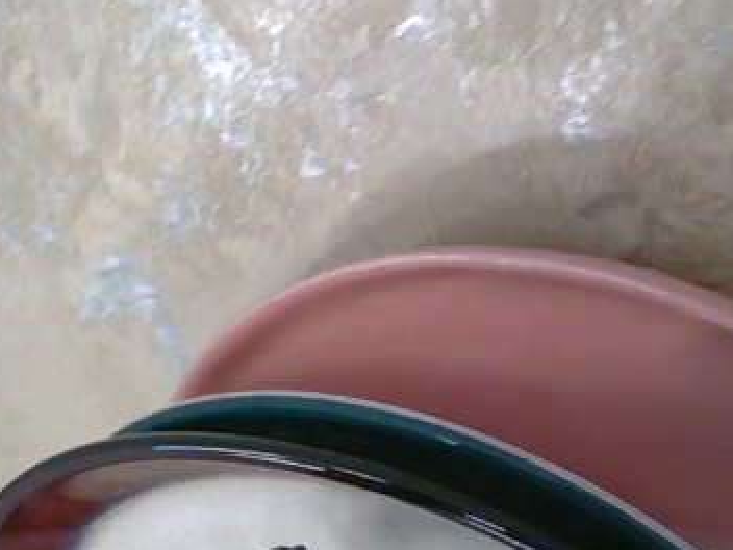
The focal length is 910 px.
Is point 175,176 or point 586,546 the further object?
point 175,176

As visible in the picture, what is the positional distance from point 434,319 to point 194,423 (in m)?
0.044

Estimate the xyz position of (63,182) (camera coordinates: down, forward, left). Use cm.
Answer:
(-2.2, 24.6, 7.1)

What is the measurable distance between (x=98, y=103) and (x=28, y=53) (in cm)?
2.0

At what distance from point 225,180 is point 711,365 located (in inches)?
4.70

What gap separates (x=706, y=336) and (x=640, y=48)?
0.051 m

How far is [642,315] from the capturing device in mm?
146

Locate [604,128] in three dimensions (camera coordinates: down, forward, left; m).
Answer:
(-0.027, 0.162, -0.043)

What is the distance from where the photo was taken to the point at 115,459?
16.5 centimetres

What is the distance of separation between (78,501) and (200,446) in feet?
0.144

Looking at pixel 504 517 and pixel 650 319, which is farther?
pixel 650 319

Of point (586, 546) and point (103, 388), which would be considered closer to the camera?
point (586, 546)

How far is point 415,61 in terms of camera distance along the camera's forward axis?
6.99 inches

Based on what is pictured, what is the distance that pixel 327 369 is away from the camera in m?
0.176

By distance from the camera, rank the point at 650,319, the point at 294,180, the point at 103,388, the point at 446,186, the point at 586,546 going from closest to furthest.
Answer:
the point at 586,546 → the point at 650,319 → the point at 446,186 → the point at 294,180 → the point at 103,388

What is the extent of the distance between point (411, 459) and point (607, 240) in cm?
6.4

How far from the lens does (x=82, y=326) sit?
0.269 meters

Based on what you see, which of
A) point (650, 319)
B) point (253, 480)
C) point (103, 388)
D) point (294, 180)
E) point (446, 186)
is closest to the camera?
point (650, 319)

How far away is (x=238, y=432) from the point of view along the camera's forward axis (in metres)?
0.152

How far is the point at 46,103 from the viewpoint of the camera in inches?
9.27

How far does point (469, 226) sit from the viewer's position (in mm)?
188

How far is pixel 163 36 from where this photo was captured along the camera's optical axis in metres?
0.207

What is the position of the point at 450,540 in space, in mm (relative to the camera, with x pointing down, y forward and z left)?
(45, 150, -14)
